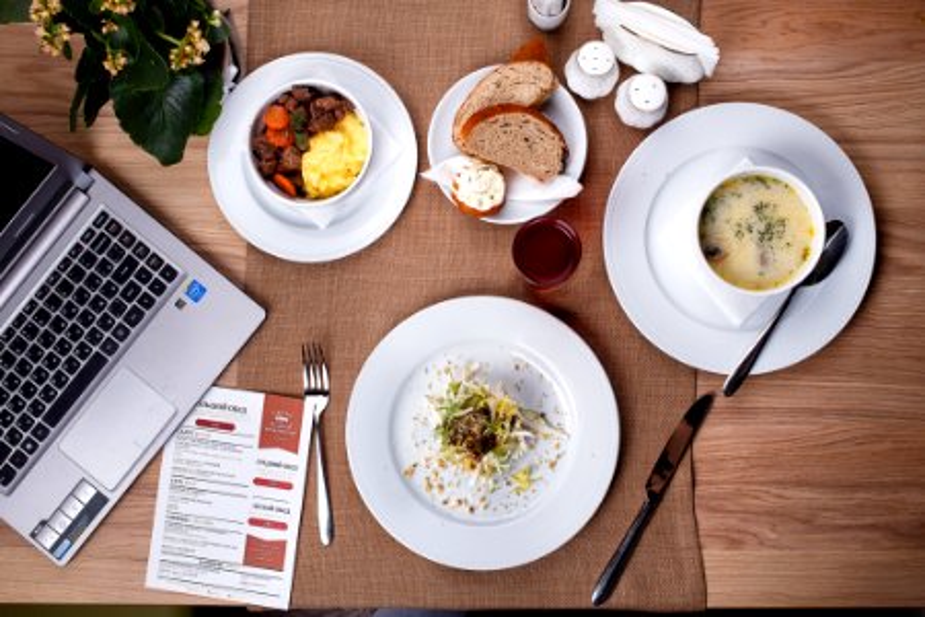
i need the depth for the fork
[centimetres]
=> 125 centimeters
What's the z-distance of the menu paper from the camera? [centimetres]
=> 126 centimeters
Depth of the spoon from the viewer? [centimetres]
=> 120 centimeters
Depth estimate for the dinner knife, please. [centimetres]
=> 122 centimeters
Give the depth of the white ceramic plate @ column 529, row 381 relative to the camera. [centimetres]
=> 125 centimeters
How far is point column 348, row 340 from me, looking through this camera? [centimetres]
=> 126 centimeters
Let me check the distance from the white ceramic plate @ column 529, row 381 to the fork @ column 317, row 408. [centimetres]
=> 21 centimeters
